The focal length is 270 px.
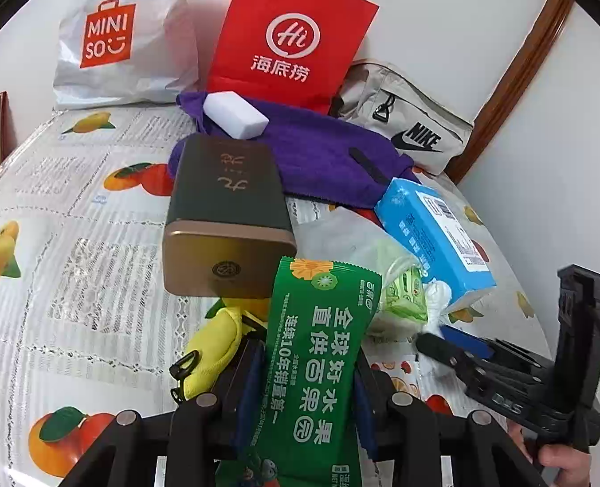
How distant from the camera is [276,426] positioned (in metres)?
0.084

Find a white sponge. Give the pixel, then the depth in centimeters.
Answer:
[237, 115], 31.3 centimeters

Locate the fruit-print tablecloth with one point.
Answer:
(64,259)

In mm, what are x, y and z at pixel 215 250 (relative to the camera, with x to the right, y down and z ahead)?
(-48, 3, 151)

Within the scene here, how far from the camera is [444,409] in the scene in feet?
0.602

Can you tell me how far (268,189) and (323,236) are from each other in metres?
0.097

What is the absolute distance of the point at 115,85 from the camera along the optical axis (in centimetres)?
28.3

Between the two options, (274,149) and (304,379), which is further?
(274,149)

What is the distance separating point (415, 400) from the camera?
0.069 m

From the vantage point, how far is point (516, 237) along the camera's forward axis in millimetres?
570

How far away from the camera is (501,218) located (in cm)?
61.8

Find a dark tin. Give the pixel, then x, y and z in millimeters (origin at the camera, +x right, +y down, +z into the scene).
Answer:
(228, 206), at (-43, -23, 160)

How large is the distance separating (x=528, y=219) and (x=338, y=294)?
74.0cm

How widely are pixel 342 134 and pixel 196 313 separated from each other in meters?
0.410

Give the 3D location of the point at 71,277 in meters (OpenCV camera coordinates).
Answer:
(-0.165, 0.018, 0.145)

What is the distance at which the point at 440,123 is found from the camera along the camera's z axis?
50.8 cm

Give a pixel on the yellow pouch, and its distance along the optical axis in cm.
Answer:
[214, 339], 13.3 cm

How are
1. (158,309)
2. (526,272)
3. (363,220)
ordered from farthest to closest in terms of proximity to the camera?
1. (526,272)
2. (363,220)
3. (158,309)

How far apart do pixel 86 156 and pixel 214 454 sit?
1.066 feet

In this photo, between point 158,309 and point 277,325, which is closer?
point 277,325

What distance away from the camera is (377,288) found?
0.348 ft
